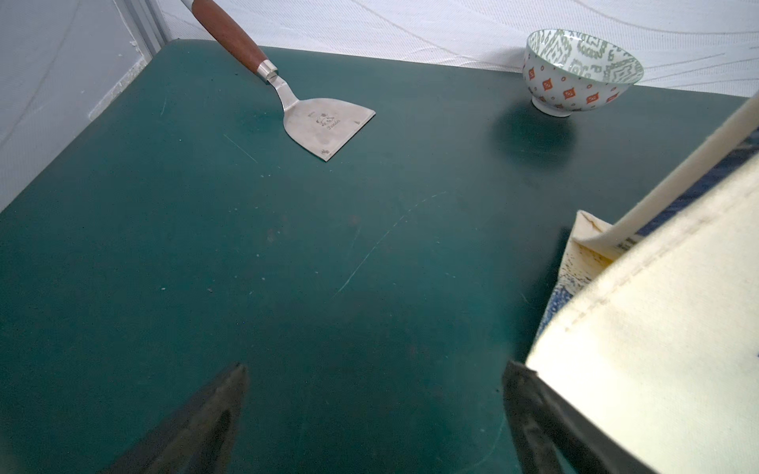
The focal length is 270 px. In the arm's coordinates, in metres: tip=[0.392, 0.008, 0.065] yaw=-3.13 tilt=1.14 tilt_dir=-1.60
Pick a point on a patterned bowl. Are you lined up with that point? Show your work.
Patterned bowl: at (567, 76)
Going straight down, the gripper lands at: (369, 407)
Gap right in the picture: about 0.190 m
Gap up in the picture: about 0.254 m
Picture right, in the arm's axes = (cos(yaw), sin(yaw)) = (cos(-3.13), sin(-3.13)) = (-1.000, -0.012)
Picture up, in the arm's axes = (-sin(yaw), cos(yaw)) = (0.012, -1.000)
Move = gap right * picture right + gap up * picture up = 0.190 * (-1.000, -0.012) + 0.254 * (0.012, -1.000) = (-0.187, -0.256) m
Goal = tip + move = (0.392, 0.008) + (-0.187, -0.256) = (0.205, -0.248) m
Length of the move = sqrt((-0.187)^2 + (-0.256)^2) = 0.317 m
Lined up (within 0.02 m)? 0.317 >= 0.02, so no
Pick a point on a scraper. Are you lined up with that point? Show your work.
Scraper: at (322, 122)
Going straight down, the gripper lands at: (369, 407)
Gap right in the picture: about -0.050 m
Gap up in the picture: about 0.234 m
Picture right, in the arm's axes = (cos(yaw), sin(yaw)) = (cos(-3.13), sin(-3.13)) = (-1.000, -0.012)
Picture up, in the arm's axes = (-sin(yaw), cos(yaw)) = (0.012, -1.000)
Move = gap right * picture right + gap up * picture up = -0.050 * (-1.000, -0.012) + 0.234 * (0.012, -1.000) = (0.053, -0.233) m
Goal = tip + move = (0.392, 0.008) + (0.053, -0.233) = (0.445, -0.225) m
Length of the move = sqrt(0.053^2 + (-0.233)^2) = 0.239 m
Lined up (within 0.02 m)? 0.239 >= 0.02, so no
